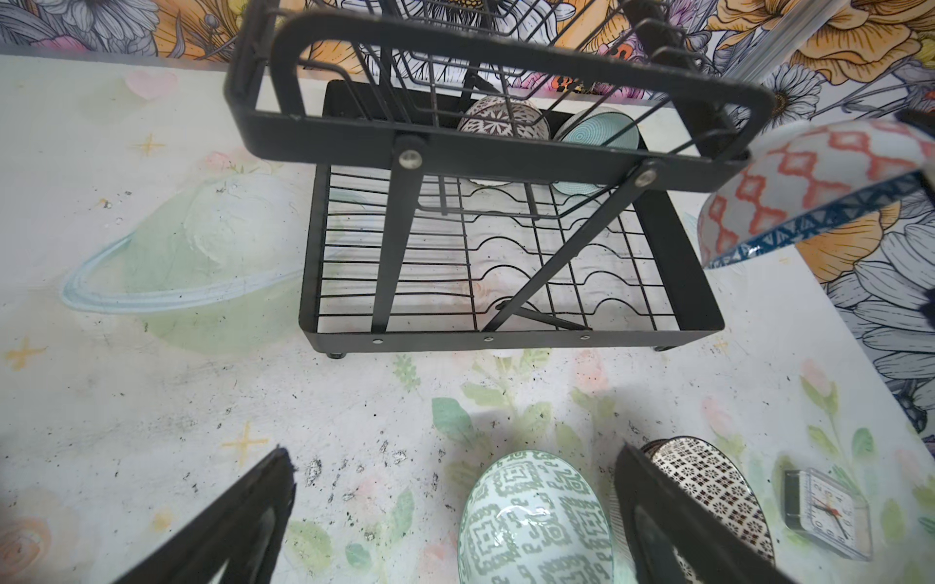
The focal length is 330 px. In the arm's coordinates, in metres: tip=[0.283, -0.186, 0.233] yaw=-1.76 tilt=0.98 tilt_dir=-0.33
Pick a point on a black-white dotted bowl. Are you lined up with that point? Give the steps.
Black-white dotted bowl: at (709, 485)
Where the gripper would land if lowered straight down: (398, 473)
Error right in the picture ≈ 0.265 m
Error up in the picture ≈ -0.010 m
Picture right, in the arm's axes = (cos(yaw), sin(yaw)) = (cos(-1.76), sin(-1.76)) = (-0.188, -0.982)
Picture up, in the arm's axes = (-sin(yaw), cos(yaw)) = (0.982, -0.188)
Move = error right * picture right + error up * picture up = 0.265 * (-0.188, -0.982) + (-0.010) * (0.982, -0.188) = (-0.060, -0.258) m
Goal = tip + move = (0.283, -0.186) + (-0.060, -0.258) = (0.223, -0.444) m
Distance to move = sqrt((-0.060)^2 + (-0.258)^2) = 0.265 m
Lined up (within 0.02 m)? 0.265 >= 0.02, so no
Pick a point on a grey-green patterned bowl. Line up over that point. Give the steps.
Grey-green patterned bowl: at (536, 521)
Where the gripper would land if lowered straight down: (398, 473)
Error right in the picture ≈ 0.121 m
Error up in the picture ≈ -0.035 m
Picture right, in the arm's axes = (cos(yaw), sin(yaw)) = (cos(-1.76), sin(-1.76)) = (-0.188, -0.982)
Picture up, in the arm's axes = (-sin(yaw), cos(yaw)) = (0.982, -0.188)
Move = error right * picture right + error up * picture up = 0.121 * (-0.188, -0.982) + (-0.035) * (0.982, -0.188) = (-0.057, -0.112) m
Goal = tip + move = (0.283, -0.186) + (-0.057, -0.112) = (0.226, -0.298) m
Distance to move = sqrt((-0.057)^2 + (-0.112)^2) = 0.126 m
Lined up to begin with (within 0.02 m)? 0.126 >= 0.02, so no
